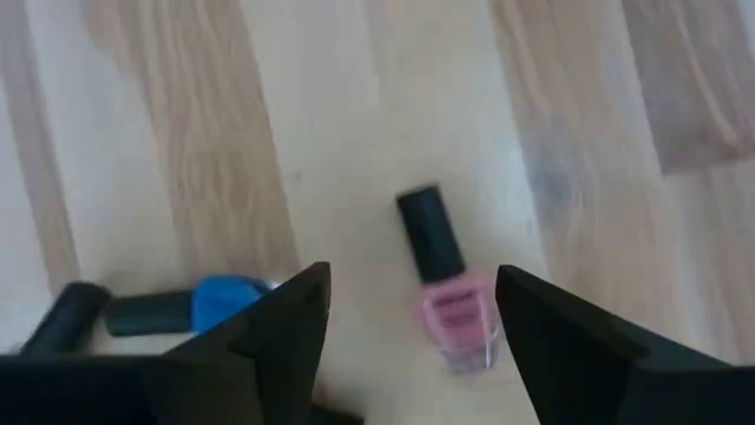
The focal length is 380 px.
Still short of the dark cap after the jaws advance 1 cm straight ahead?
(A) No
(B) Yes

B

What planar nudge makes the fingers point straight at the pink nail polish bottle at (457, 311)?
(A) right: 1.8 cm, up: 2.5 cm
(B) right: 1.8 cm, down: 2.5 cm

B

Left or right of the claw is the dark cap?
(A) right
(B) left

A

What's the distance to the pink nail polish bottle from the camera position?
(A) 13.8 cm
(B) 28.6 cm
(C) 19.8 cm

A

